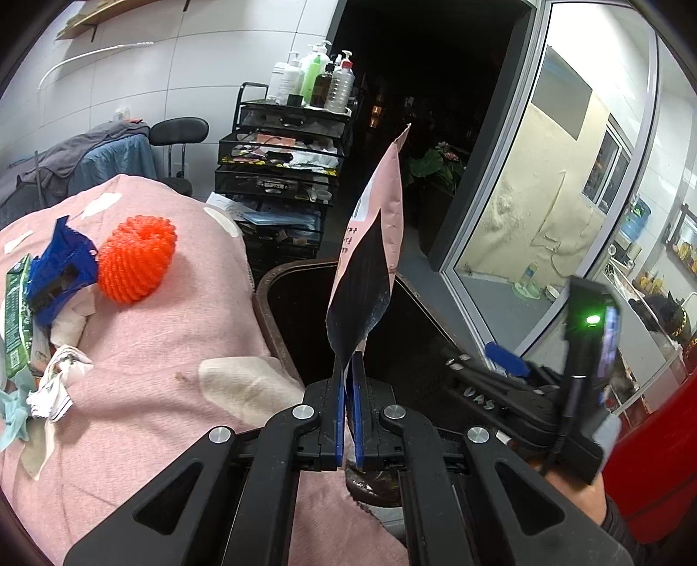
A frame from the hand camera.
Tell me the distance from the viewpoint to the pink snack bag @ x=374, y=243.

96 millimetres

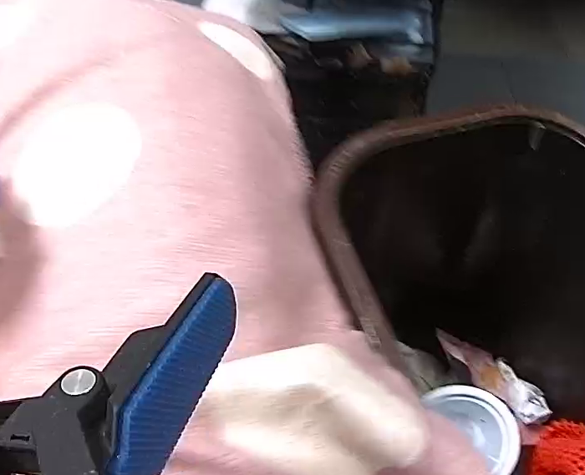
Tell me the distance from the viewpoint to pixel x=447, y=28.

1679 millimetres

